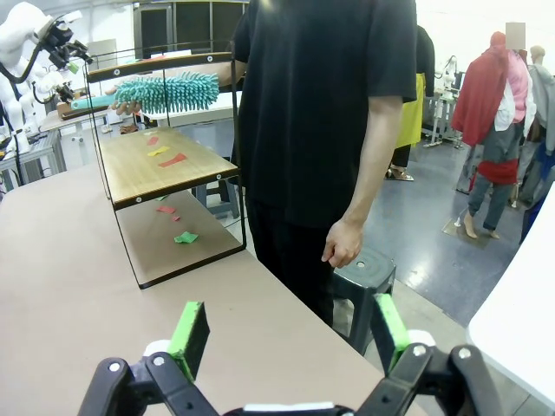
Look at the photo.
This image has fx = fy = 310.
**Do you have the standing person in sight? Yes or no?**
yes

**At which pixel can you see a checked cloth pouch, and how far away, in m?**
I can't spot any checked cloth pouch.

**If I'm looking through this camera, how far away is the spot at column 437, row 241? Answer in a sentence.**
That's 2.04 meters.

